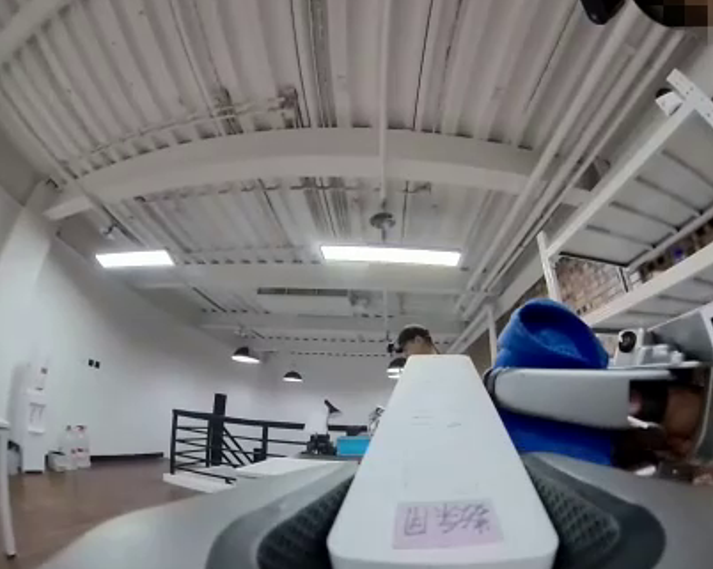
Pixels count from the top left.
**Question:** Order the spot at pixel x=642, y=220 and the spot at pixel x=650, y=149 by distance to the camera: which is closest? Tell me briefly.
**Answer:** The spot at pixel x=650, y=149, it seems.

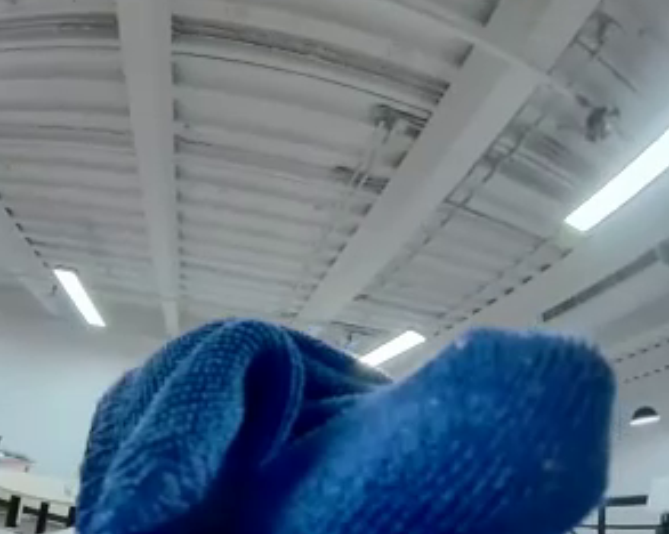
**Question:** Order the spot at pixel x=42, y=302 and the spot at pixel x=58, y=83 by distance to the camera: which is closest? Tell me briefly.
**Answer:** The spot at pixel x=58, y=83, it seems.

